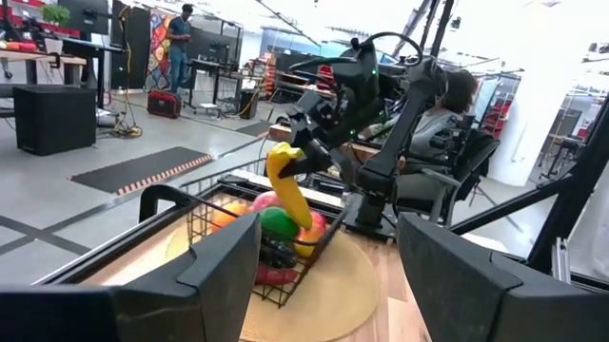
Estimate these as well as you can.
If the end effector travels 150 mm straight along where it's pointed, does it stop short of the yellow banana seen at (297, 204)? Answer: yes
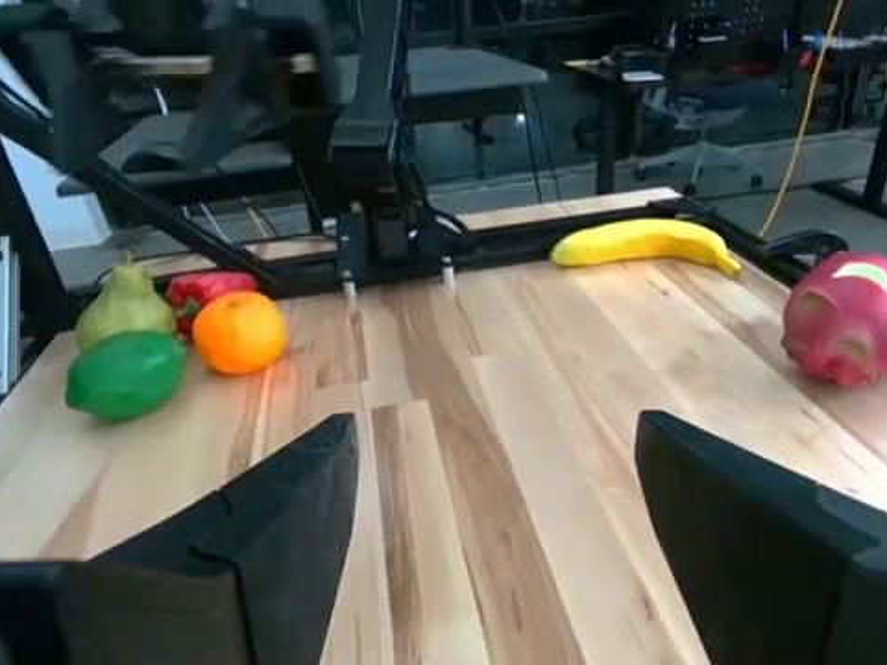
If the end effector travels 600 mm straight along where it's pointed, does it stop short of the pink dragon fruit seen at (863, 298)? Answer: no
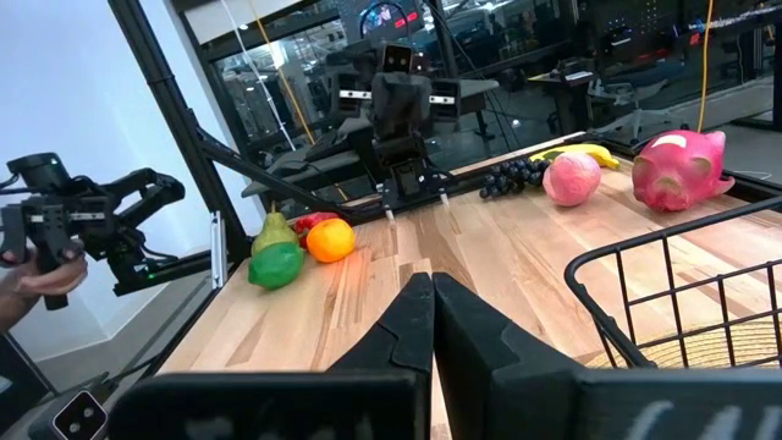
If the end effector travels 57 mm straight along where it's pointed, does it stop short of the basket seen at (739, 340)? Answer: yes
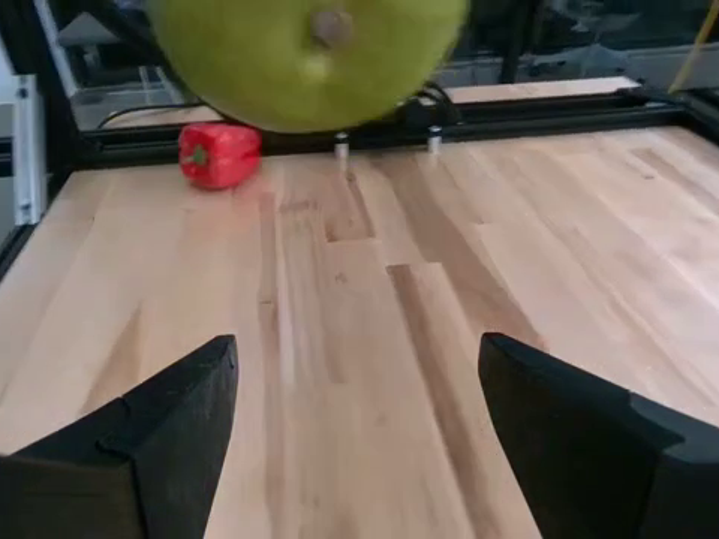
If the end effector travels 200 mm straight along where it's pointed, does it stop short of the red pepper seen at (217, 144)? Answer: yes
